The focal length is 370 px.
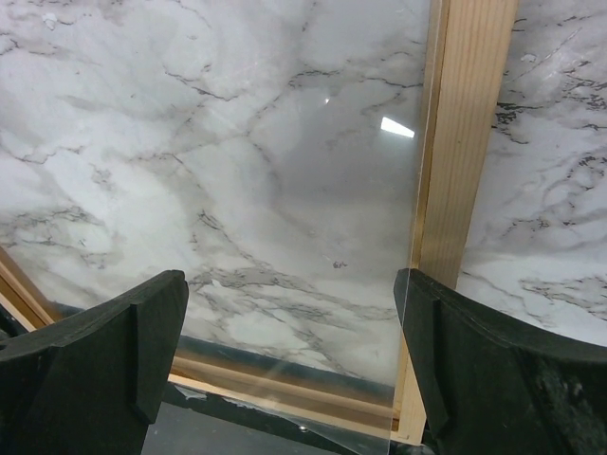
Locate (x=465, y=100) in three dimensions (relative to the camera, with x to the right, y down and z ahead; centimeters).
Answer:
(4.3, -3.5, 10.0)

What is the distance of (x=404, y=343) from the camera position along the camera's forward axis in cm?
20.0

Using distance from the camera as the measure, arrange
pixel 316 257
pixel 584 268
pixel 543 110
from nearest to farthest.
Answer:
pixel 543 110, pixel 584 268, pixel 316 257

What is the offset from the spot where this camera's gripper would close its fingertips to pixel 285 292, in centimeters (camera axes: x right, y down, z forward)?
(-0.5, 1.6, 6.2)

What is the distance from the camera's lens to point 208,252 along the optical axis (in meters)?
0.21

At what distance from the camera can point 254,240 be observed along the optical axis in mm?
190

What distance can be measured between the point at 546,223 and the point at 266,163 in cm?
11.0

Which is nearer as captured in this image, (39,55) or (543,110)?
(543,110)

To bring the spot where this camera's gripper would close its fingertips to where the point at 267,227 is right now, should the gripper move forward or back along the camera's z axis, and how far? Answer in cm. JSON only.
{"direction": "forward", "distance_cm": 3.2}

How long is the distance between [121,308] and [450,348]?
89 millimetres

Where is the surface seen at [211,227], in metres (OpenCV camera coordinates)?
(-0.049, -0.001, 0.193)

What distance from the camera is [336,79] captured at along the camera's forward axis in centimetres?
12.5

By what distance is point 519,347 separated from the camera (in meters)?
0.07

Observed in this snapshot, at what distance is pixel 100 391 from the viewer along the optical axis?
0.09m

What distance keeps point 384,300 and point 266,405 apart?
14.8 centimetres

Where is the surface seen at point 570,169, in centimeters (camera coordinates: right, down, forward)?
(8.7, -2.0, 12.2)

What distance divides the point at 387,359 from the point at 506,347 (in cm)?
16.5

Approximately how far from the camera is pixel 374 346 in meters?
0.22

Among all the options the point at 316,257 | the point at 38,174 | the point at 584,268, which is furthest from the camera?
the point at 38,174

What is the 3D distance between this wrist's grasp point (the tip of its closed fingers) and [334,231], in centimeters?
3.4

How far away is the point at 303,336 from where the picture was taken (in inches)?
9.28

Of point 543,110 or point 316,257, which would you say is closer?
point 543,110

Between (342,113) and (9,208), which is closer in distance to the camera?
(342,113)

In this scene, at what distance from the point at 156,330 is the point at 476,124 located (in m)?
0.12

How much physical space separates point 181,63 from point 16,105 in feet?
0.33

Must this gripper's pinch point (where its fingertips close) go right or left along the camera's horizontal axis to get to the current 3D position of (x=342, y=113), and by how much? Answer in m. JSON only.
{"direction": "right", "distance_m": 0.019}

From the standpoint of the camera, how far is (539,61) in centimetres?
10.5
